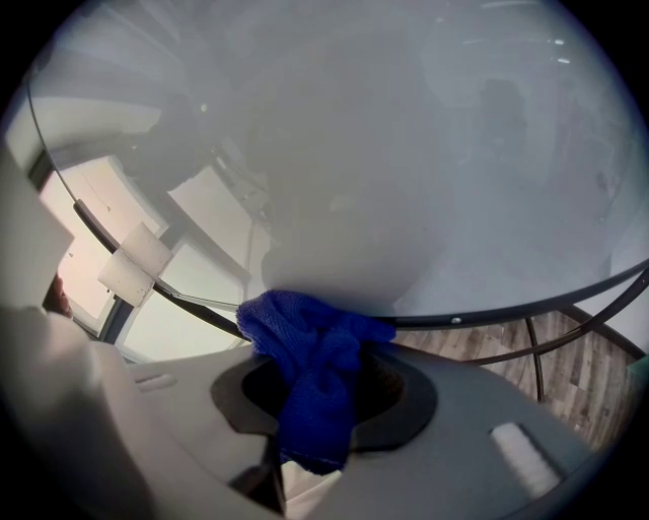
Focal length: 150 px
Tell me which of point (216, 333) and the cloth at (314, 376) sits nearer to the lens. the cloth at (314, 376)
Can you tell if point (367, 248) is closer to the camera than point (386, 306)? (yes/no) yes
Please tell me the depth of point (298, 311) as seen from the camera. about 88 mm
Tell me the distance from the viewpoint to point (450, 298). about 74 mm
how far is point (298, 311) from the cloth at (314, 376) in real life about 37 mm
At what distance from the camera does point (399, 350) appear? about 74 mm
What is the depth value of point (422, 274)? about 71 mm
